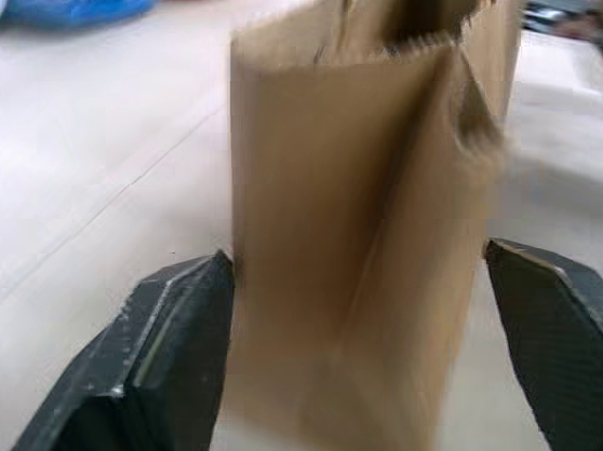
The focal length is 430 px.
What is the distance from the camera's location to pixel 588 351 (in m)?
0.06

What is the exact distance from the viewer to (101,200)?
0.26 metres

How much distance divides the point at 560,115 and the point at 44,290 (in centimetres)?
46.0

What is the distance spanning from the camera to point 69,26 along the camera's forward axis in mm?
457

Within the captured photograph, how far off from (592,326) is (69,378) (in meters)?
0.07

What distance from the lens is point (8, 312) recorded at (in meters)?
0.19

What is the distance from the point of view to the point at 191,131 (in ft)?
1.07

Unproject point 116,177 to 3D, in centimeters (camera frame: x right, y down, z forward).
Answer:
(-11.7, -3.1, 27.4)

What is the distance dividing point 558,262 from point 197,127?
0.30m

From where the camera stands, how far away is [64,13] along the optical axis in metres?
0.43

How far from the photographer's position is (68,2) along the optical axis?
42.8 centimetres

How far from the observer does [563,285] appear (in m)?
0.07

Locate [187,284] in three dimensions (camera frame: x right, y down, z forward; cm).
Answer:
(-2.0, 1.0, 7.4)

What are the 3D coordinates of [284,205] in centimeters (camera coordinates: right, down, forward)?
(-0.3, -0.4, 8.4)

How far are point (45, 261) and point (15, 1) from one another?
1.122ft

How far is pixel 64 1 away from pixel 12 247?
322 mm

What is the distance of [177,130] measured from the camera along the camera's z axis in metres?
0.33
